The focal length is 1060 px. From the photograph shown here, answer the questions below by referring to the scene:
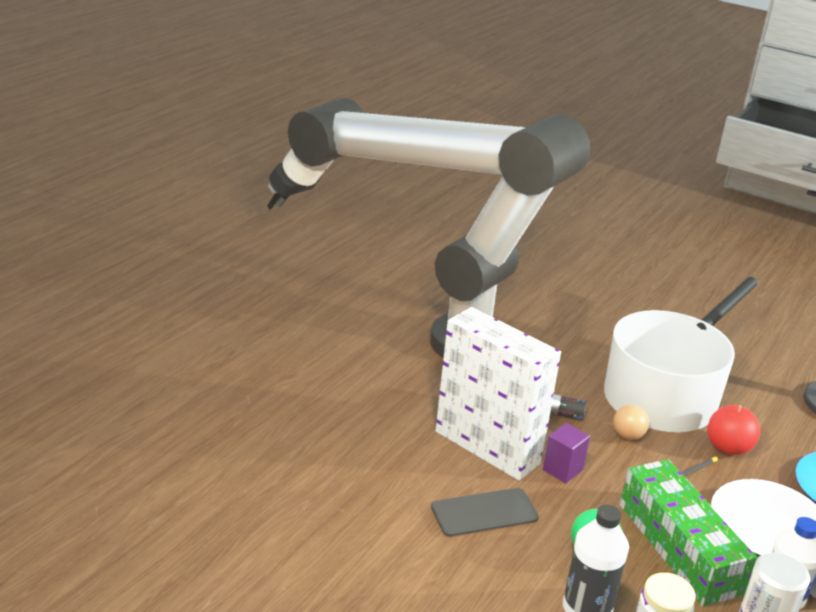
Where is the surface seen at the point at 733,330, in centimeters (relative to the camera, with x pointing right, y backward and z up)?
(63.1, -205.8, -4.7)

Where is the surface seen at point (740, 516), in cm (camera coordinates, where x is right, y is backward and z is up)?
(49.7, -159.0, -31.4)

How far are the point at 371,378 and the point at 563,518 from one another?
43.6 cm

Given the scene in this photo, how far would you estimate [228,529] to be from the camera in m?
1.490

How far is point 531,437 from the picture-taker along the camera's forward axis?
1598mm

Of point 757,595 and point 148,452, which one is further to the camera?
point 148,452

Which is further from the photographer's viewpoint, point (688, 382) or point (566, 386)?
point (566, 386)

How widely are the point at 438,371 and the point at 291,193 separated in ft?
1.540

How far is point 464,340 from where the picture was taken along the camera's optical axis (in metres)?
1.598

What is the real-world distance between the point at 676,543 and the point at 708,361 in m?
0.479

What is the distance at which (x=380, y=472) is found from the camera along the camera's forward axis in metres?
1.620

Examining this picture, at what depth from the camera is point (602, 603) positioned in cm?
137.0

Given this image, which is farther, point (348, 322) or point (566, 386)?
point (348, 322)

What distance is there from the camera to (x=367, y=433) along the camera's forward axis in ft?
5.575

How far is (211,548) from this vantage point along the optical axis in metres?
1.456

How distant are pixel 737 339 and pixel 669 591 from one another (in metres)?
0.822

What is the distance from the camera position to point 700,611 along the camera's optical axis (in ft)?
4.677
